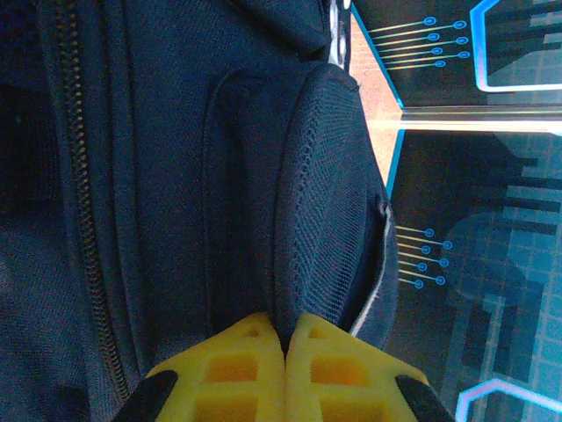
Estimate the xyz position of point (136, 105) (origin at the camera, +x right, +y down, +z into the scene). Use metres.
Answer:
(-0.035, -0.026, 0.083)

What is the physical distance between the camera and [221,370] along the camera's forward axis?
0.072 meters

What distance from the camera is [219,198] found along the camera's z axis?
97mm

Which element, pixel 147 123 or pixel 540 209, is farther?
pixel 540 209

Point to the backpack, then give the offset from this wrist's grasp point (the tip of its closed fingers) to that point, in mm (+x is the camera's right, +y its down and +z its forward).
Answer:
[176, 176], offset (-29, -43, -2)

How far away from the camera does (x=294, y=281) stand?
8.1 cm

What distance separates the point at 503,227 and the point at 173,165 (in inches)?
28.62

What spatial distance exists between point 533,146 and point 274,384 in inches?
30.82

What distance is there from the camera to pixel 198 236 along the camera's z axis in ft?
0.315

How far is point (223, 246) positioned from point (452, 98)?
736 millimetres

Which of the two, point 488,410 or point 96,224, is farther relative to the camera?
point 488,410

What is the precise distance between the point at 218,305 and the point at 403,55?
62.6 centimetres

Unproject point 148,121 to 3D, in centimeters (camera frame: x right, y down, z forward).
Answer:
(-3.3, -2.2, 8.5)

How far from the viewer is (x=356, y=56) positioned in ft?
1.695

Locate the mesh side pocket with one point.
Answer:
(325, 202)

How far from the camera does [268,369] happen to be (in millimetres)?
65

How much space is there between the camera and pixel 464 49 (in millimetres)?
545

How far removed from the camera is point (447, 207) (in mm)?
713
